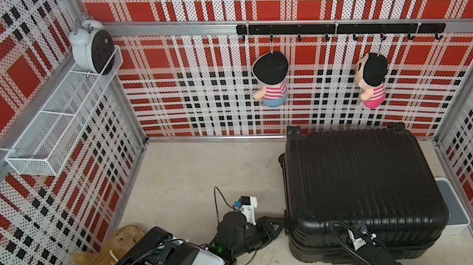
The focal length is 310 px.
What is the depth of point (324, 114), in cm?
123.1
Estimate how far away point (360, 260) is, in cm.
58.0
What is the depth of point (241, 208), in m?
0.867
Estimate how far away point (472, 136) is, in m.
1.087
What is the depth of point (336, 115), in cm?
123.1
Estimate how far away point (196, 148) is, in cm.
122.9
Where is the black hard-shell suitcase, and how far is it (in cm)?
(359, 176), 86.3 cm
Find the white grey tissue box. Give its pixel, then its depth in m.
(459, 220), 0.949 m
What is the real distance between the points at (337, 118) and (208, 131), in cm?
52.2
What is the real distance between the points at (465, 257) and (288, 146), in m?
0.621
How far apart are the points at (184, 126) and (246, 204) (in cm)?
54.8
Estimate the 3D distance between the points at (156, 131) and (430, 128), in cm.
108.9
